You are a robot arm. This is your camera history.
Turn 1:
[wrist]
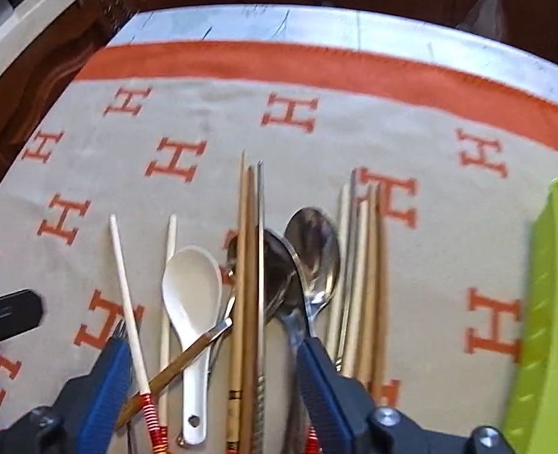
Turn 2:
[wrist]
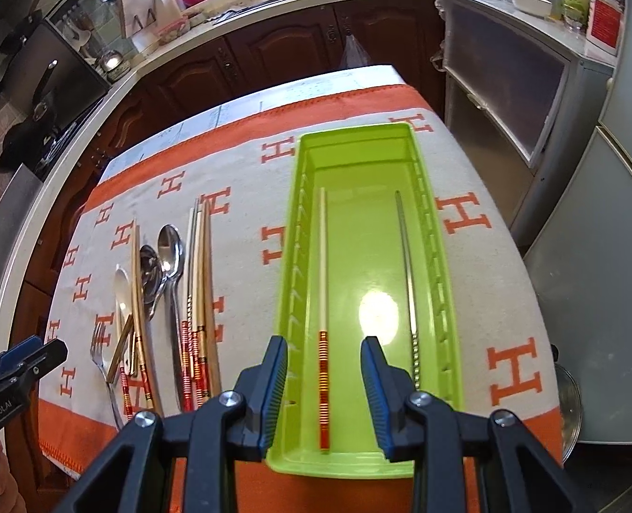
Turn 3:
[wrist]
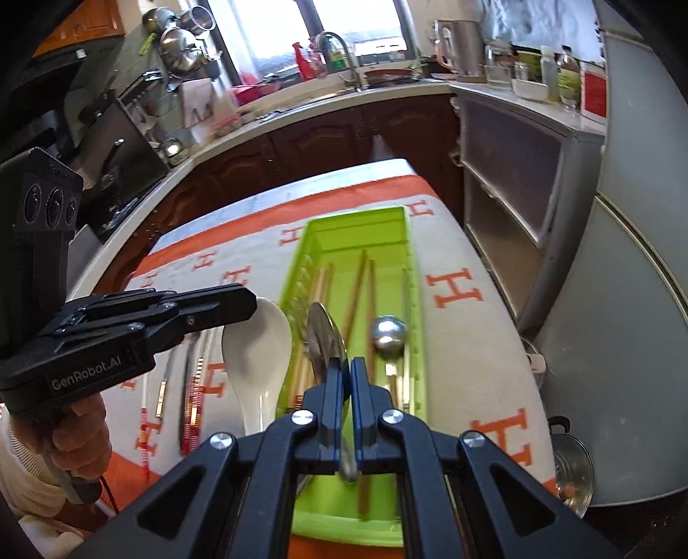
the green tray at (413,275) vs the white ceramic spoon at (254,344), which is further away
That's the green tray.
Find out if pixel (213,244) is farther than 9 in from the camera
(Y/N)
Y
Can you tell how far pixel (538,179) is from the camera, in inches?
Depth: 17.8 in.
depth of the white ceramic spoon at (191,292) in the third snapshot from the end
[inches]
Its depth is about 9.1 in.
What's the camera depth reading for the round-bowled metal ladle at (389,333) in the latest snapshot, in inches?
8.2 in, roughly.
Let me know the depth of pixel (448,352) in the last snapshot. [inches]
The camera is 7.9 in from pixel (448,352) in the last snapshot.
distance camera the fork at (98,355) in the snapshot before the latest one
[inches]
10.5 in or so.
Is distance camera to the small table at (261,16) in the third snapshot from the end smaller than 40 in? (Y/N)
Y
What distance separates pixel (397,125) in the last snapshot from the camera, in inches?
Maybe 32.6 in.
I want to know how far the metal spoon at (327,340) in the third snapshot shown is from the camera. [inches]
5.1 in from the camera.
